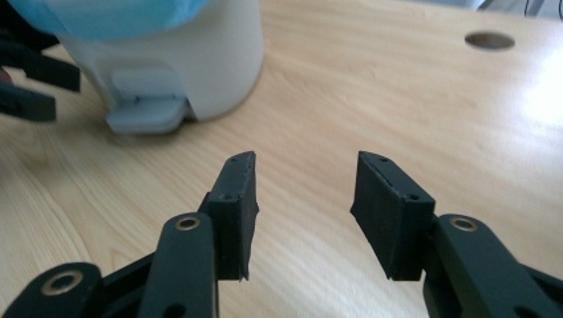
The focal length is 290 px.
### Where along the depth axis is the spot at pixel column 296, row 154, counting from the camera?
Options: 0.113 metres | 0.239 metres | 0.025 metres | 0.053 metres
0.239 metres

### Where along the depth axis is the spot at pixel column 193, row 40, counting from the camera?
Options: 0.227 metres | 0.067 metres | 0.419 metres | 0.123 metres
0.227 metres

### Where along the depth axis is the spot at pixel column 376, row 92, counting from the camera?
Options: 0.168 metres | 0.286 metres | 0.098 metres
0.286 metres

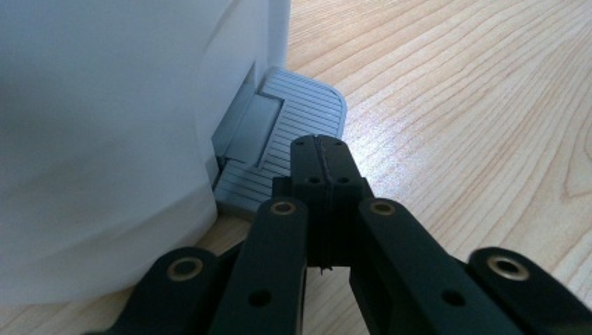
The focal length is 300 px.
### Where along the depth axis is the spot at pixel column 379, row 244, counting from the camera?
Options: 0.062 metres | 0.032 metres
0.062 metres

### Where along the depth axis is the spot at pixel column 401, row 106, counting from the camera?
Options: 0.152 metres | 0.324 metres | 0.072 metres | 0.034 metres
0.152 metres

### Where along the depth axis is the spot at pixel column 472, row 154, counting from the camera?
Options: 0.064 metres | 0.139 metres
0.139 metres

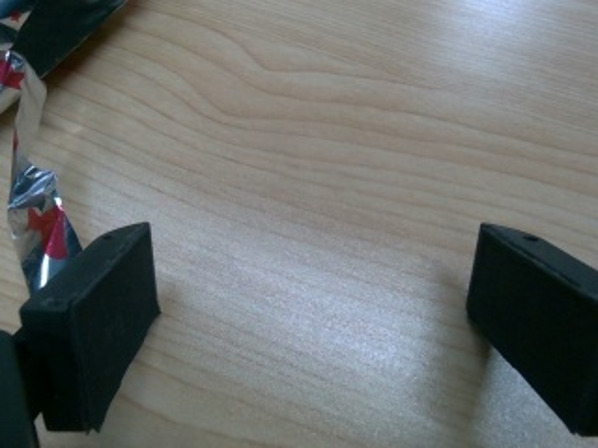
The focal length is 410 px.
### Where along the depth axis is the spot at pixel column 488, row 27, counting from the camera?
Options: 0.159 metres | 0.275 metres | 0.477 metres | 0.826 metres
0.159 metres

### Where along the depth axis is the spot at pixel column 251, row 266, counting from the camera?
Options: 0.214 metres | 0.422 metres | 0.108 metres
0.108 metres

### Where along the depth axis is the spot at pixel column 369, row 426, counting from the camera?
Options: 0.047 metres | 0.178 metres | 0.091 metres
0.091 metres

